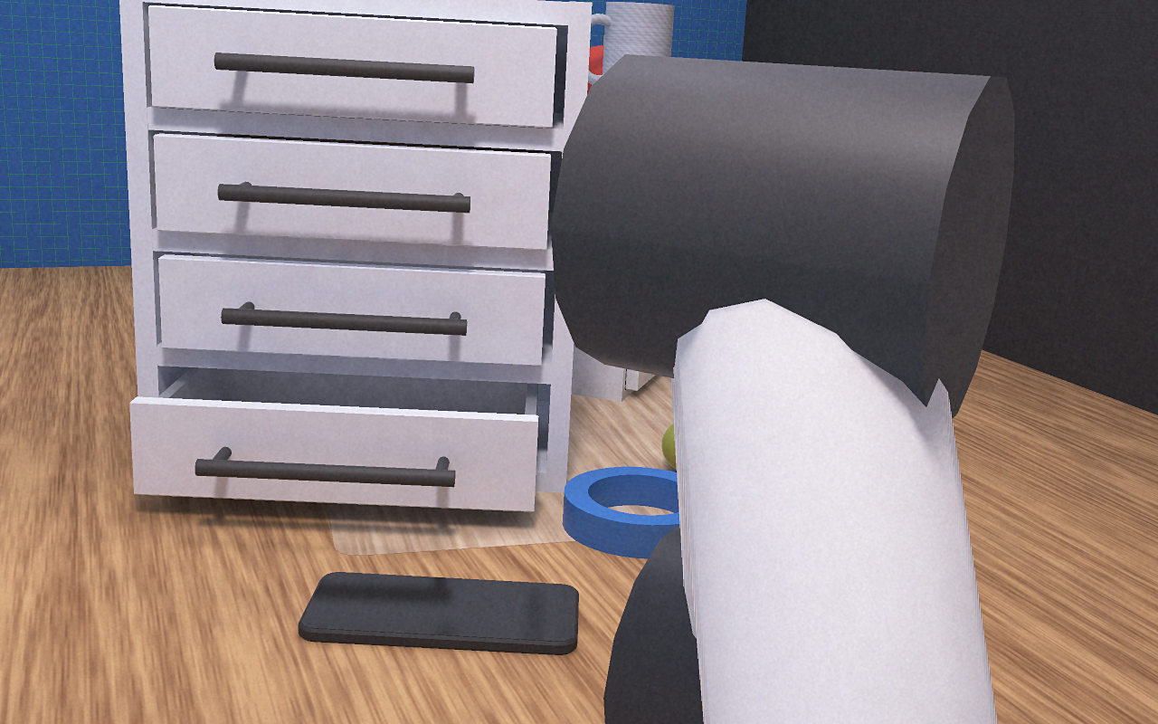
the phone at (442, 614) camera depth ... 26.6in.
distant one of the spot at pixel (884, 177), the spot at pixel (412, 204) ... The spot at pixel (412, 204).
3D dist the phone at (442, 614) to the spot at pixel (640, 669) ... 12.2in.
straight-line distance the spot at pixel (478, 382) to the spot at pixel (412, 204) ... 9.0in.
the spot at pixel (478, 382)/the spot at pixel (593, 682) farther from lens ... The spot at pixel (478, 382).
